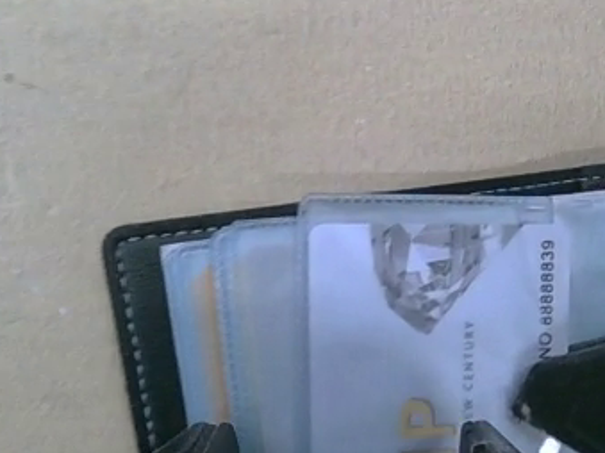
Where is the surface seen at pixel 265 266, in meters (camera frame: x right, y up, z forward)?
(-0.007, -0.008, 0.155)

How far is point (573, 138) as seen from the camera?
0.560 ft

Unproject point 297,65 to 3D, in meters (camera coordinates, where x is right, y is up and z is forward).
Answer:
(-0.001, 0.033, 0.163)

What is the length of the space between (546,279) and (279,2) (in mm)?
79

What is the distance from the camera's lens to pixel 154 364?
160 mm

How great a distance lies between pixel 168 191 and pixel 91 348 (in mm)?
35

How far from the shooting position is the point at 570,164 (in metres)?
0.171

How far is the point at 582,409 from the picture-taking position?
0.145 m

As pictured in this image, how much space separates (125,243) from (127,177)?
0.013 metres

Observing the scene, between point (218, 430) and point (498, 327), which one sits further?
point (498, 327)

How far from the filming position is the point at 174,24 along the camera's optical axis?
0.523ft

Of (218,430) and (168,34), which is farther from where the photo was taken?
(168,34)

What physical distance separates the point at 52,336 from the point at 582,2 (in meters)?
0.134

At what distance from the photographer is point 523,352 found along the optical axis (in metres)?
0.157

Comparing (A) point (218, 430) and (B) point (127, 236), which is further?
(B) point (127, 236)

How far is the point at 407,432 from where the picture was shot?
155mm

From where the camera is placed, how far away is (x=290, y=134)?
163mm

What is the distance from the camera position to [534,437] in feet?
0.517

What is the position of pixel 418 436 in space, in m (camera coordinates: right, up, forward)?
(0.024, -0.044, 0.155)

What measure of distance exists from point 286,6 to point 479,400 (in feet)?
0.296

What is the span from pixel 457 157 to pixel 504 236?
0.022m
